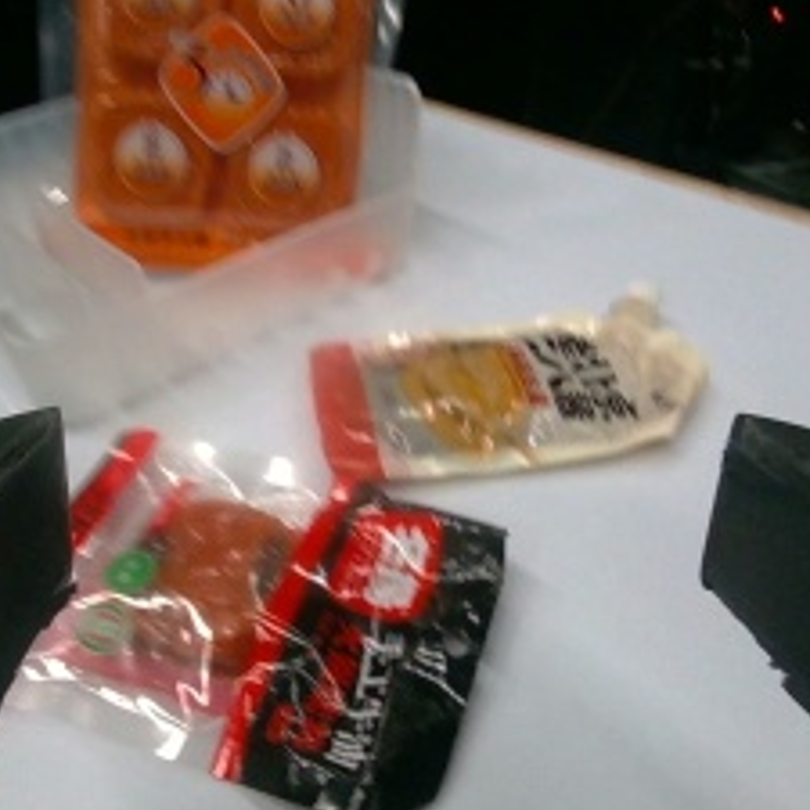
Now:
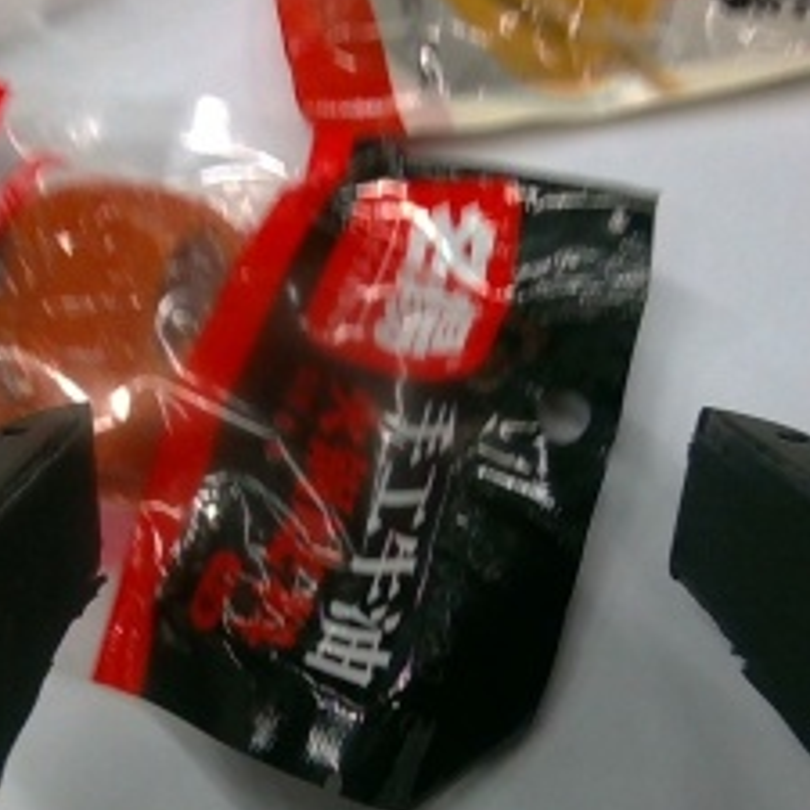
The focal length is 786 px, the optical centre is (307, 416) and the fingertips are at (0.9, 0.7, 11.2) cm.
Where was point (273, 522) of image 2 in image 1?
[310, 690]
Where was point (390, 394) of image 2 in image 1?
[370, 627]
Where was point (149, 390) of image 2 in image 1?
[247, 620]
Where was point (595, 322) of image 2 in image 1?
[473, 595]
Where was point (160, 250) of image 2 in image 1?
[252, 543]
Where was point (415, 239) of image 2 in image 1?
[386, 543]
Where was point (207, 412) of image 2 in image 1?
[276, 632]
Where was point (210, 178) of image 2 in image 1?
[278, 501]
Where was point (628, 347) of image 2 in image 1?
[490, 609]
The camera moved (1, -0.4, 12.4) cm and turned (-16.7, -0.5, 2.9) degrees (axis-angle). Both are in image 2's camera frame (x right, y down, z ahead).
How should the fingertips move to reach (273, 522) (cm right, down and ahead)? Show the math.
Match in image 1: (310, 690)
Lens distortion: too large to triangulate
Depth ≈ 11.4 cm
Right of the camera = (x - centre x) * depth / focal length = (273 - 307) * 11.4 / 786 = -0.5 cm
Down from the camera = (y - centre y) * depth / focal length = (522 - 416) * 11.4 / 786 = 1.5 cm
Offset = (right, down, depth) - fingertips = (-0.5, 1.5, 11.4) - (0.9, 0.7, 11.2) = (-1.4, 0.8, 0.2) cm
Would closing now pinch that exact spot? yes
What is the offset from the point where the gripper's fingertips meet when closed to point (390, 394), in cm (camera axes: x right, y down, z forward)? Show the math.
Match in image 1: (370, 627)
Lens distortion: small, but there's too little parallax to triangulate reliably
Depth ≈ 12.4 cm
Right of the camera = (x - centre x) * depth / focal length = (390 - 307) * 12.4 / 786 = 1.3 cm
Down from the camera = (y - centre y) * depth / focal length = (394 - 416) * 12.4 / 786 = -0.3 cm
Offset = (right, down, depth) - fingertips = (1.3, -0.3, 12.4) - (0.9, 0.7, 11.2) = (0.4, -1.0, 1.2) cm
Would closing now pinch that exact spot? maybe
